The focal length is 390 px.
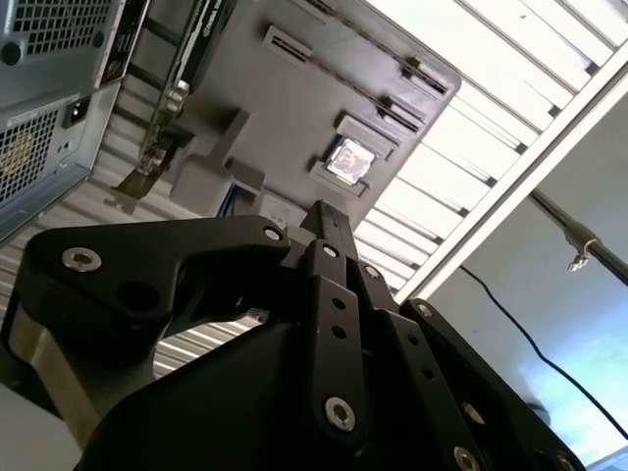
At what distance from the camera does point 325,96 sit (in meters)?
0.33

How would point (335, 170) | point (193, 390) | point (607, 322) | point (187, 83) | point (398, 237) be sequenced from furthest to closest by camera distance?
point (607, 322)
point (398, 237)
point (335, 170)
point (187, 83)
point (193, 390)

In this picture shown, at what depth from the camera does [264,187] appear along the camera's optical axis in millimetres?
366

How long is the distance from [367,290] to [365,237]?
0.30m

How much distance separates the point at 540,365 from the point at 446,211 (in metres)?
1.76

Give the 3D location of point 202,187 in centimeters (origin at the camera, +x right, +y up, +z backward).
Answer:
(-6.3, 2.7, -22.2)

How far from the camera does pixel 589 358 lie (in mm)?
1735

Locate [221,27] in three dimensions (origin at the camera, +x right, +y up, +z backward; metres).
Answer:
(-0.061, 0.138, -0.256)

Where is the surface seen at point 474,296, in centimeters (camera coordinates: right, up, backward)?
(63.7, -24.5, -152.9)

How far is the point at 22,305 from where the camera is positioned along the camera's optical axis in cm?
6.8

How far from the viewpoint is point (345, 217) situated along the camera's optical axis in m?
0.16

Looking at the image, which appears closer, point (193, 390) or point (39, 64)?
point (193, 390)

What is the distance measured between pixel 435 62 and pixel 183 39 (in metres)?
0.19

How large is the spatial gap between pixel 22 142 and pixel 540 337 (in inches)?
74.74

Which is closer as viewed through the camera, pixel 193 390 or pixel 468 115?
pixel 193 390

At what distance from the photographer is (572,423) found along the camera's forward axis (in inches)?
78.91

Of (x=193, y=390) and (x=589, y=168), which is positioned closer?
(x=193, y=390)

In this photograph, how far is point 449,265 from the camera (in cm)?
42.8

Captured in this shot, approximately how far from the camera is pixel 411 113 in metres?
0.33

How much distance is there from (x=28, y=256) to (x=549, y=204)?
0.68m

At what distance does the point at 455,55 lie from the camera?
31.7 cm

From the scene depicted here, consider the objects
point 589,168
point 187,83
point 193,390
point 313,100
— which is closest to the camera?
point 193,390

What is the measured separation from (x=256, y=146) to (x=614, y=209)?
4.658 feet
